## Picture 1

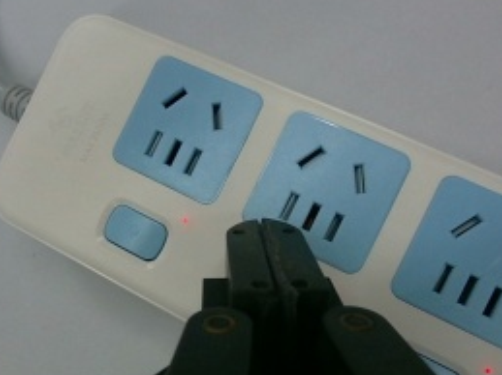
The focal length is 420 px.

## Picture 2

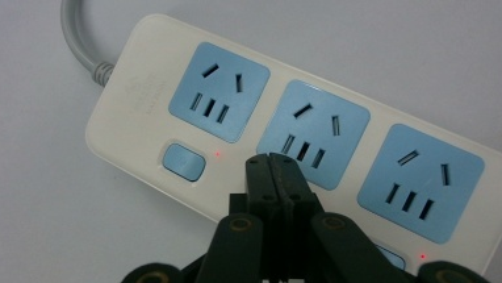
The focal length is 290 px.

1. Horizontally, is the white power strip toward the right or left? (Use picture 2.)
left
